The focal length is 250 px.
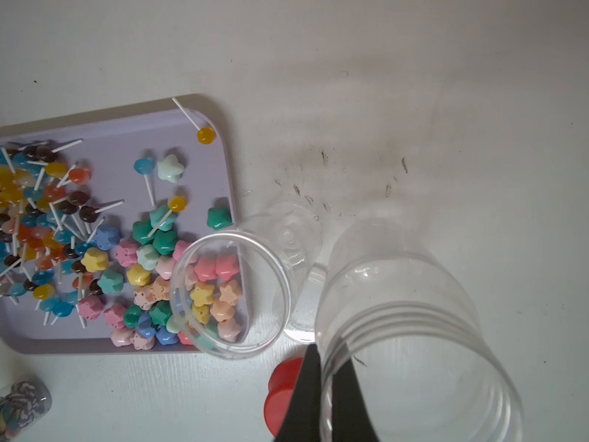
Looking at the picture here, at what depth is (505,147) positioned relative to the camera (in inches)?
7.36

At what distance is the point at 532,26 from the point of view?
17.0 centimetres

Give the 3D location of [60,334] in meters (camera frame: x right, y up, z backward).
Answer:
(-0.268, -0.122, -0.319)

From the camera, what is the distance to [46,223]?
11.41 inches

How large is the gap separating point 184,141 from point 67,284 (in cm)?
20.4

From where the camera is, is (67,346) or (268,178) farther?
(67,346)

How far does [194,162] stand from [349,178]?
15.0cm

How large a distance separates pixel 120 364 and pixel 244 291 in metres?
0.184

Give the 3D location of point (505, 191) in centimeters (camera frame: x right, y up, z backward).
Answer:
(18.0, 2.3, -19.2)

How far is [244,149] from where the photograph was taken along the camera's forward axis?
0.238 m

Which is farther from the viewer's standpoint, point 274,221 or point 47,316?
point 47,316

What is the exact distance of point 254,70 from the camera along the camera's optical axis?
0.224 meters

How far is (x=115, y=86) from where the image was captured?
257mm

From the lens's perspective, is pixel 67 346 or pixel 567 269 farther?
pixel 67 346

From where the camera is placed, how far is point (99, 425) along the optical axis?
1.097 ft

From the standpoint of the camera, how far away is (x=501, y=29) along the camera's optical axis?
0.176m

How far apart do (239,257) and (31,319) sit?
269 mm
